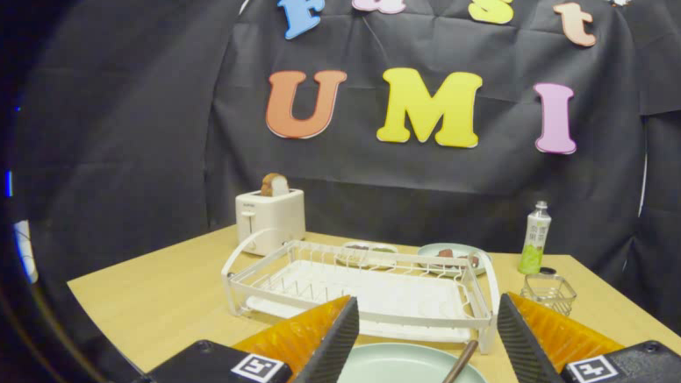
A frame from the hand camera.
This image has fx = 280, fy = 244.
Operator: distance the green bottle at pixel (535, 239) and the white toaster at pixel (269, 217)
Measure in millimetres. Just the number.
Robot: 637
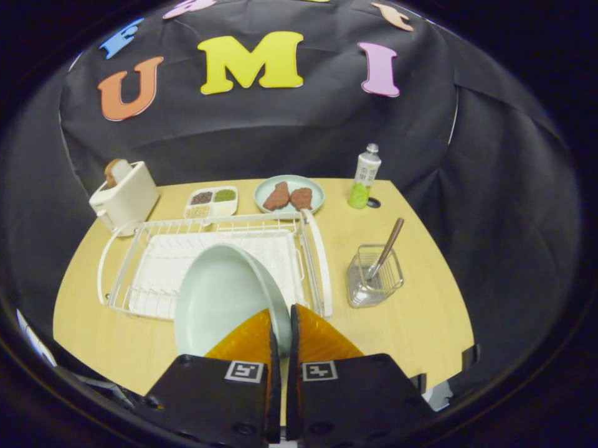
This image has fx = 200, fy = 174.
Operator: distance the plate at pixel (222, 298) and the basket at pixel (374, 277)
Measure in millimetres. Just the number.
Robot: 288
